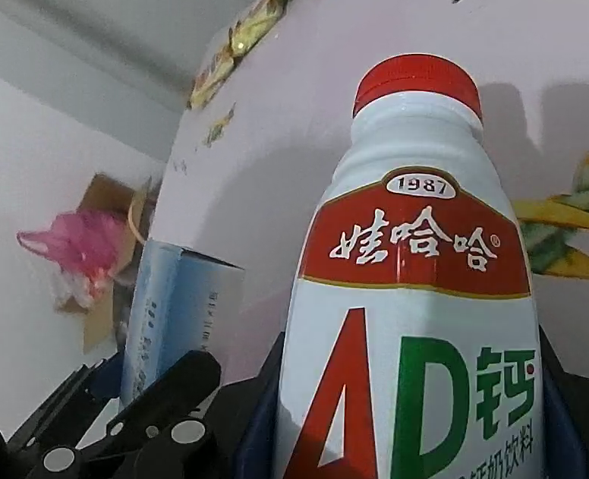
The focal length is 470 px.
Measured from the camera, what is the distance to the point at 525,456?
0.250 ft

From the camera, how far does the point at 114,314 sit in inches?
50.87

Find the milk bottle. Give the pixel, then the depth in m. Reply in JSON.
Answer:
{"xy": [404, 408], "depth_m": 0.077}

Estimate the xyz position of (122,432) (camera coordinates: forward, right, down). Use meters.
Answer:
(0.157, -0.068, 0.070)

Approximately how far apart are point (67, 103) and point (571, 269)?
1.443 m

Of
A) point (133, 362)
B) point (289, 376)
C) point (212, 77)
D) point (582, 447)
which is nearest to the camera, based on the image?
point (582, 447)

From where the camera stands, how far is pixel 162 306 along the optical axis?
0.618 ft

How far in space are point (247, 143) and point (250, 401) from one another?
356 millimetres

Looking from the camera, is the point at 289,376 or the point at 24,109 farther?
the point at 24,109

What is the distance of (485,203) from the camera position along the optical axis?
3.83 inches

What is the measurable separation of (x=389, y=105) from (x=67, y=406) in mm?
222

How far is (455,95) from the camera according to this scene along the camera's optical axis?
0.392 feet

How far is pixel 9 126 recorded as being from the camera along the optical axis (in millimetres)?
1283

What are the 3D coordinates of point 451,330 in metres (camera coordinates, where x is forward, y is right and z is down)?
(0.082, 0.028, 0.017)

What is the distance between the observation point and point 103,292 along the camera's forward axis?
54.94 inches

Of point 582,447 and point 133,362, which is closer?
point 582,447

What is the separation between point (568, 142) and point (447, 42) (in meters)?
0.116

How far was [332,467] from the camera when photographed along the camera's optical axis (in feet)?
0.259
